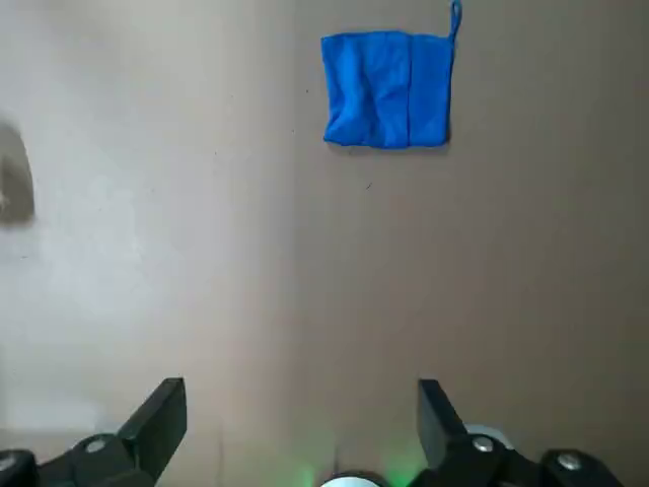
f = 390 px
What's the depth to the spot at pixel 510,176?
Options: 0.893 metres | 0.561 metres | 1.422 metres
0.561 metres
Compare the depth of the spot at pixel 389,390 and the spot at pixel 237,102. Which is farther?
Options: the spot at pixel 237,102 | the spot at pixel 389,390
the spot at pixel 389,390
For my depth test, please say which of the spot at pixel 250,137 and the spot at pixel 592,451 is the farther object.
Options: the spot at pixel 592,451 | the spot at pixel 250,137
the spot at pixel 592,451
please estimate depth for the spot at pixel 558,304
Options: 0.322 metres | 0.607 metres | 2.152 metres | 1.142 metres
0.607 metres
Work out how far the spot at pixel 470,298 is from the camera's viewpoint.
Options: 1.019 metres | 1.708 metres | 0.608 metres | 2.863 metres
0.608 metres
